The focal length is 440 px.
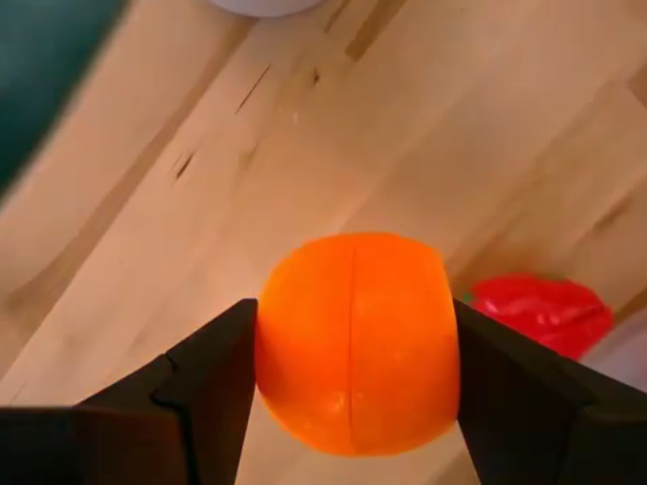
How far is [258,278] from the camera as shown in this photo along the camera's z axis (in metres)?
0.221

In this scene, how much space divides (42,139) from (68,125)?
0.015 meters

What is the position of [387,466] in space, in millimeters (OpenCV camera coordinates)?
(37, 129, 249)

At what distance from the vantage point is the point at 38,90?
0.199 metres

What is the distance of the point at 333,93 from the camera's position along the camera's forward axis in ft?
0.649

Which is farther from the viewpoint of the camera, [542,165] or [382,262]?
[542,165]

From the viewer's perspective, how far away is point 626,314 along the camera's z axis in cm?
22.2

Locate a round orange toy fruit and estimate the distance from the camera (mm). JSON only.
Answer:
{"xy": [356, 341], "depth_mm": 83}

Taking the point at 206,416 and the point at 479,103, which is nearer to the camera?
the point at 206,416

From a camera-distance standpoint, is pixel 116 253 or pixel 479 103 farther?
pixel 116 253

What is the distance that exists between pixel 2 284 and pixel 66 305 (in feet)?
0.116

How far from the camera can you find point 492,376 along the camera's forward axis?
0.263 ft

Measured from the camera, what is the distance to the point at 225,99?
19.9 cm

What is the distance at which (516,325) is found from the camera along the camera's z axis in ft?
0.594

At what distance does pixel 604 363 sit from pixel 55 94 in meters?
0.274

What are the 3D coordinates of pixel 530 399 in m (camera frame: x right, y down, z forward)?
(0.033, 0.025, 0.070)

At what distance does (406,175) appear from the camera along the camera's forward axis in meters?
0.207

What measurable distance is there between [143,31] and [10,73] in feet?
0.218
